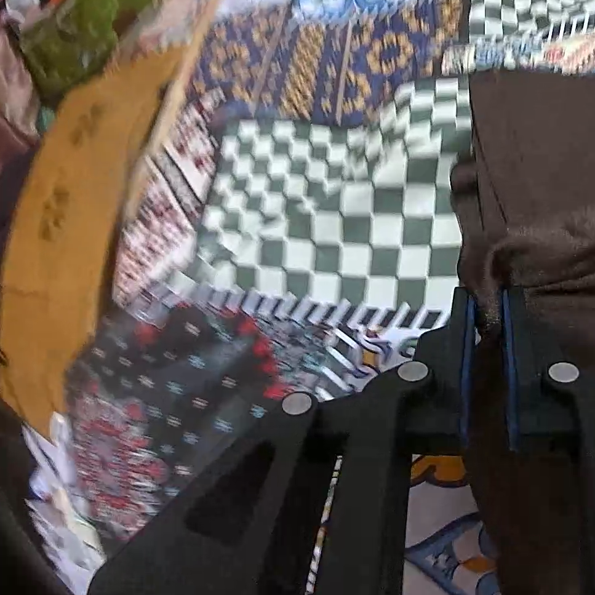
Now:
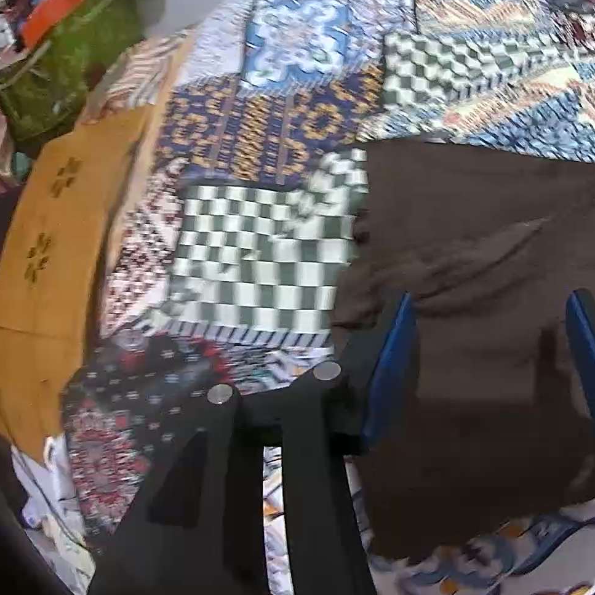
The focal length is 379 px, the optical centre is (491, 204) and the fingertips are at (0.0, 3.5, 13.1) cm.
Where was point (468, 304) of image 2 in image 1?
out of view
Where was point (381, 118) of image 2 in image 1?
[469, 48]
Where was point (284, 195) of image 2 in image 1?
[344, 134]
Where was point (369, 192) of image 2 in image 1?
[472, 129]
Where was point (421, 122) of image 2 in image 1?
[518, 55]
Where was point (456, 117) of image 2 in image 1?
[561, 53]
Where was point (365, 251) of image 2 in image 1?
[471, 205]
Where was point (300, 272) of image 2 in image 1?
[372, 228]
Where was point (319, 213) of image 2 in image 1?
[403, 154]
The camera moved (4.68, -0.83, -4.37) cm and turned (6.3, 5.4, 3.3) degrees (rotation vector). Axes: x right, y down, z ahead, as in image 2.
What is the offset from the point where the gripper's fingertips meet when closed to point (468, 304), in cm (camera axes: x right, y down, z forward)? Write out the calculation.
Same point in image 1: out of view, so can't triangulate
Depth ≈ 17.2 cm
Right of the camera ≈ -1.1 cm
Down from the camera ≈ 4.7 cm
Offset = (right, down, depth) − fingertips = (-1.1, 4.7, 17.2) − (0.0, 3.5, 13.1) = (-1.1, 1.2, 4.1) cm
Between the fingers? no
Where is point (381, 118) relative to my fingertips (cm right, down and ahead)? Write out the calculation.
Same point in image 1: (469, 48)
Lens distortion: small
Corrected for the turn = (469, 48) rotated by (-6.3, -5.4, -3.3) degrees = (427, 96)
Parallax in x = 427 − 381 = 46 px
Pixels from centre = 427 − 491 = -64 px
Depth = (focal length × move right − pixels from centre × move ahead) / parallax = (379 × 4.68 − (-64) × (-4.37)) / 46 = (1773.72 − 279.68) / 46 = 1494.04 / 46 = 32.5 cm
Right of the camera ≈ -9.9 cm
Down from the camera ≈ -7.7 cm
Offset = (right, down, depth) − fingertips = (-9.9, -7.7, 32.5) − (0.0, 3.5, 13.1) = (-9.9, -11.2, 19.4) cm
Between the fingers? no
